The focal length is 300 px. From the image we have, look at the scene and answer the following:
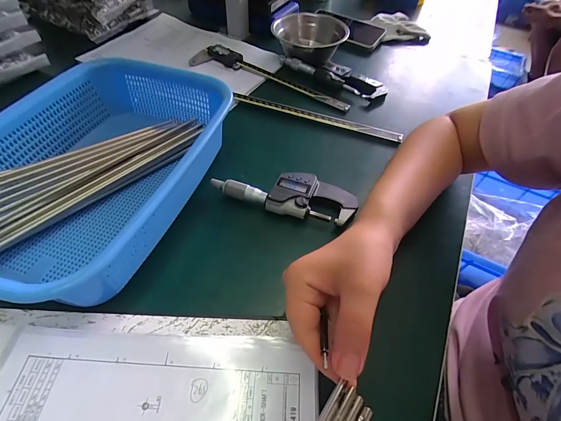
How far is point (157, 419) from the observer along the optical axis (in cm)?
19.5

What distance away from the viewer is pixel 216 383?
207 millimetres

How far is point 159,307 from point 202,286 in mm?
39

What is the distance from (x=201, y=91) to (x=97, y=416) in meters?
0.321

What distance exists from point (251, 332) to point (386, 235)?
5.29 inches

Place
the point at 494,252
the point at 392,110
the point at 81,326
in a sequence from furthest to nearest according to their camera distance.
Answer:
the point at 494,252 → the point at 392,110 → the point at 81,326

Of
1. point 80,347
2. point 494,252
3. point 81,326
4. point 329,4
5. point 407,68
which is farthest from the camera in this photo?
point 329,4

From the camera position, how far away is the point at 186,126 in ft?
1.276

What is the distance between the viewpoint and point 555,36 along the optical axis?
1323mm

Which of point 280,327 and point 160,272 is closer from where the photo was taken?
point 280,327

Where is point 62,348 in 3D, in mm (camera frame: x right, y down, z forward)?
(-156, 99, 215)

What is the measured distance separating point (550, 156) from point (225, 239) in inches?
11.08

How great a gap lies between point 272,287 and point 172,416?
0.121m

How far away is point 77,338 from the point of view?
0.719 ft

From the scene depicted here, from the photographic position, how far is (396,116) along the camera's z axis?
1.489 ft

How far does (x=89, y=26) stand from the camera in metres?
0.506

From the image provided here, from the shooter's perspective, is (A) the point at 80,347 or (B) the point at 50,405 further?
(A) the point at 80,347

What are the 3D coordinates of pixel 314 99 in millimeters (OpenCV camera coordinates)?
(51, -166, 452)

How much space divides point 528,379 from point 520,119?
7.63 inches

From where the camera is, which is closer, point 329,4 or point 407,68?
point 407,68

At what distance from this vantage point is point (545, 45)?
1.352 metres

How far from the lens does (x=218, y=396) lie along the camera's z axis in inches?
7.98

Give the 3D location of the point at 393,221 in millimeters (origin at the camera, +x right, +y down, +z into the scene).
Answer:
(84, 8, 225)
